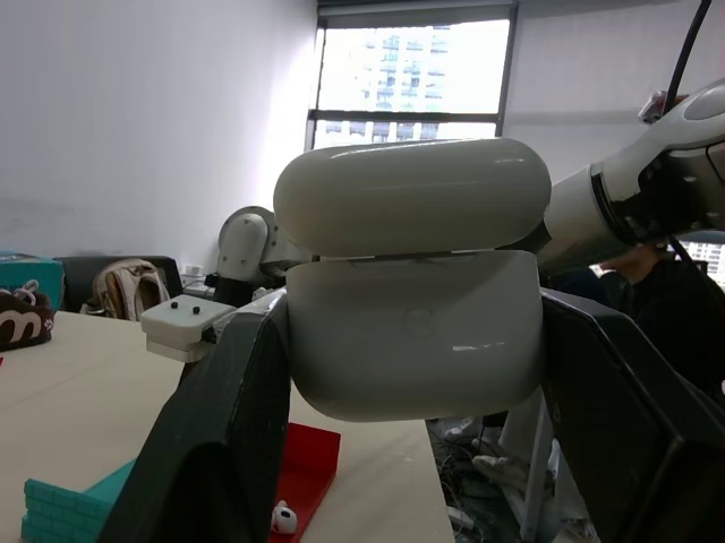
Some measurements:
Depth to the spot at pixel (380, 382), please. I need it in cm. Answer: 8.4 cm
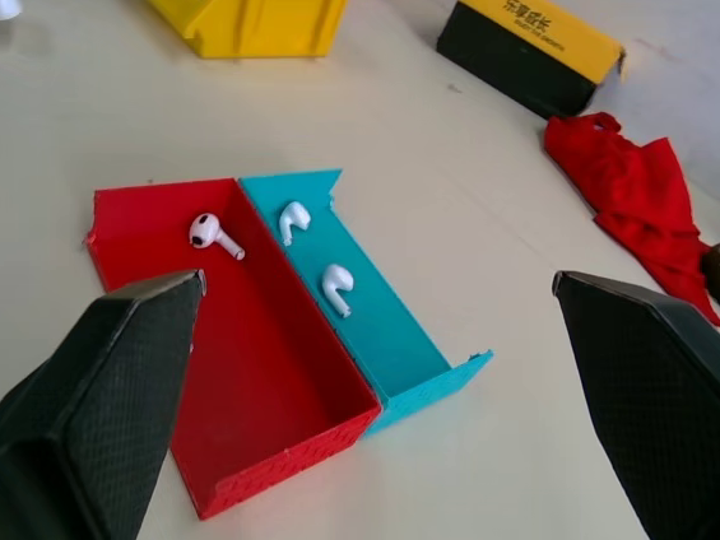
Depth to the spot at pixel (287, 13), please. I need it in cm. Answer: 44.4 cm
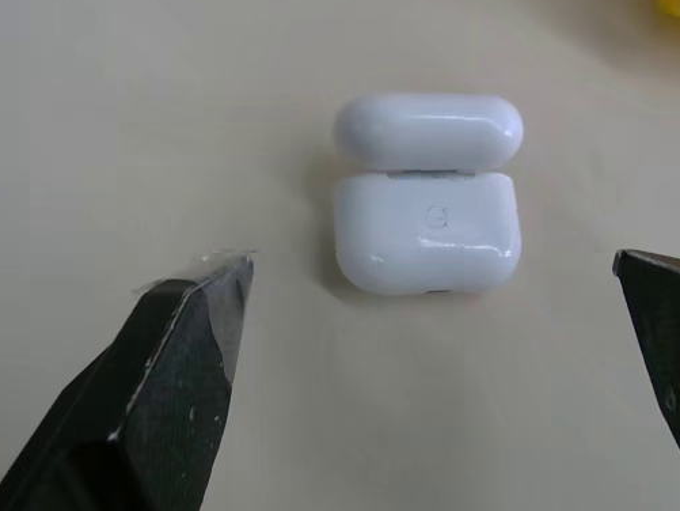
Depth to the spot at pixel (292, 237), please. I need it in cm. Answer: 15.4 cm
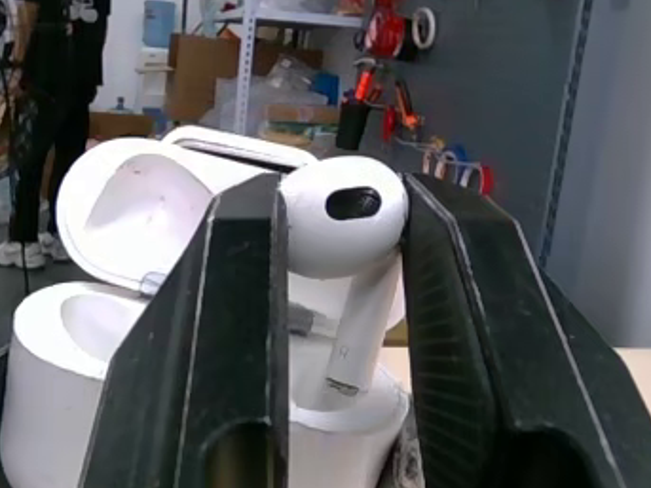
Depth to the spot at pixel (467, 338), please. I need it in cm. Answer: 6.6 cm
